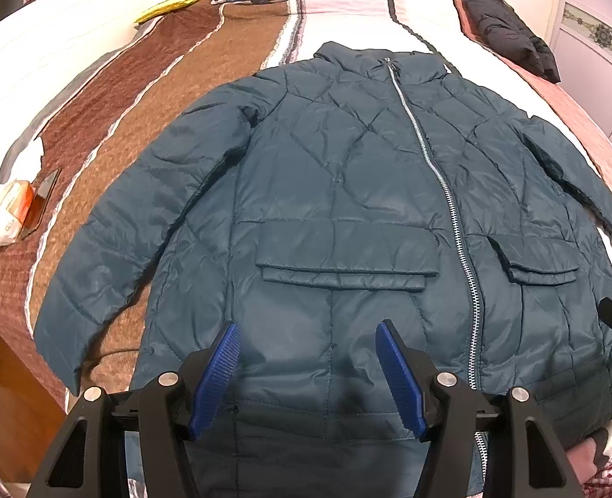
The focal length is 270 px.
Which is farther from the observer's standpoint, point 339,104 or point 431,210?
point 339,104

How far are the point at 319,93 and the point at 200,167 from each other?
0.20 metres

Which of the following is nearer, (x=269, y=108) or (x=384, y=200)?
(x=384, y=200)

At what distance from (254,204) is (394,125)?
0.627 feet

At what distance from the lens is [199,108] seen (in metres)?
0.28

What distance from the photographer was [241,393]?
0.494 ft

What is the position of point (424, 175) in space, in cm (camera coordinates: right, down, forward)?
(11.4, -7.1, 23.7)

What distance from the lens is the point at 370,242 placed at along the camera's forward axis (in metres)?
0.19

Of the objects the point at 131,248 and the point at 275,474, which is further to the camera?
the point at 131,248

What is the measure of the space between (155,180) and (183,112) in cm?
12.2

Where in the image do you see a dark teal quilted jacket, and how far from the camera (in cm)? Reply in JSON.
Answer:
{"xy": [352, 200], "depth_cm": 22.0}

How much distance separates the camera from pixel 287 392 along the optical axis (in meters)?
0.15

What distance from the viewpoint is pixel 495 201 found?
0.22 metres

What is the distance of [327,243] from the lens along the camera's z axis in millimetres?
195

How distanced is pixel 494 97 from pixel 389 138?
284 mm

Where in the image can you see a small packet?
(10, 208)

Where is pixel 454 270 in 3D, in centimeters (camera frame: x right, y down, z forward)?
(11.2, 1.5, 18.3)

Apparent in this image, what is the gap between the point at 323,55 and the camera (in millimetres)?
375

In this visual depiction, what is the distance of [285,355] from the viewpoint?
0.16m
